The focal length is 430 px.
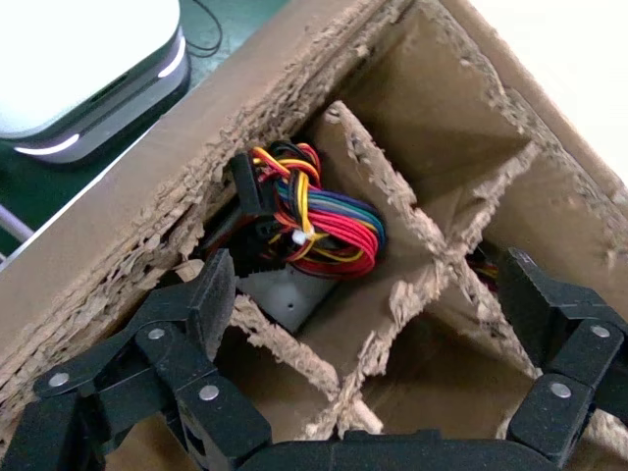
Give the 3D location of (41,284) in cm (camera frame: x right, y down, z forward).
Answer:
(-9.7, 1.7, 15.7)

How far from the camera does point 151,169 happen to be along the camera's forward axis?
0.176 meters

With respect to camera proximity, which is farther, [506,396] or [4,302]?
[506,396]

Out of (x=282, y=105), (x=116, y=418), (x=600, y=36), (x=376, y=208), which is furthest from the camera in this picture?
(x=600, y=36)

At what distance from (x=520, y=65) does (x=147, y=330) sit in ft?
0.632

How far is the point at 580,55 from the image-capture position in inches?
18.88

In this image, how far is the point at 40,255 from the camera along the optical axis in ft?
0.620

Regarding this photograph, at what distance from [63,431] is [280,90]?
12.7 cm

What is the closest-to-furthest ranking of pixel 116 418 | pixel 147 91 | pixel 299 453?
pixel 299 453
pixel 116 418
pixel 147 91

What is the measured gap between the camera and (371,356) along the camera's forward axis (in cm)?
18.7

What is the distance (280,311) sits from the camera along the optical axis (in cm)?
27.5

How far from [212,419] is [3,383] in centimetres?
10.1

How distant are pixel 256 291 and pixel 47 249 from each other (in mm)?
119

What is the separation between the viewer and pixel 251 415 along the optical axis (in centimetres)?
7.9

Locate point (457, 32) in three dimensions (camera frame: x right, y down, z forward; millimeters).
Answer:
(66, -93, 194)

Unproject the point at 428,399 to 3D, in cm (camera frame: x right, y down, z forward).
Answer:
(7.2, 10.3, 26.2)

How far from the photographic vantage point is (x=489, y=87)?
0.661 feet

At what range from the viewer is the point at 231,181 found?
0.175 metres

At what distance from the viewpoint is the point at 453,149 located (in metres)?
0.256

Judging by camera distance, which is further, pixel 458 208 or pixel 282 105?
pixel 458 208

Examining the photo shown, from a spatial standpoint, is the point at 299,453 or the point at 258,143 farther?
the point at 258,143

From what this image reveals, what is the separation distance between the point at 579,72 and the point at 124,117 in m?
0.753
